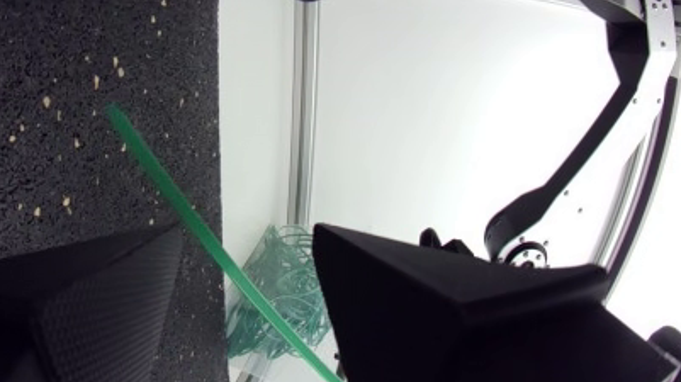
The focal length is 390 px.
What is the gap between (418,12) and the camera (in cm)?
64.0

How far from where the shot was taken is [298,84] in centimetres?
68.1

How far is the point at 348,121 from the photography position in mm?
742

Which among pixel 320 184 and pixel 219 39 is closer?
pixel 219 39

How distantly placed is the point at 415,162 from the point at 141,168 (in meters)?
0.597

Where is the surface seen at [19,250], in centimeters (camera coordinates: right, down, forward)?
(-15.0, 3.6, 13.8)

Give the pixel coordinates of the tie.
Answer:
(167, 184)

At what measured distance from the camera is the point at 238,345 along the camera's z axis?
50.3cm

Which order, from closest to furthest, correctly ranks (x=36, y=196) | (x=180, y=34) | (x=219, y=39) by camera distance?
(x=36, y=196) → (x=180, y=34) → (x=219, y=39)

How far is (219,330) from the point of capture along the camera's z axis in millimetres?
458

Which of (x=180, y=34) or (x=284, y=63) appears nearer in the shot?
(x=180, y=34)

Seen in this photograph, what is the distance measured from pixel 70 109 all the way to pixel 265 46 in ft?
1.237

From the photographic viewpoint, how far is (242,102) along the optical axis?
1.443 feet

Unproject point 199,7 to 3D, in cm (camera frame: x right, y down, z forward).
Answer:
(-11.1, -14.9, 27.3)

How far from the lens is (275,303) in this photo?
0.483 metres

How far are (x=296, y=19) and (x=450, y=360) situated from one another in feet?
2.172

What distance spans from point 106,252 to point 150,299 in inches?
0.94

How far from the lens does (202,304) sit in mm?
388
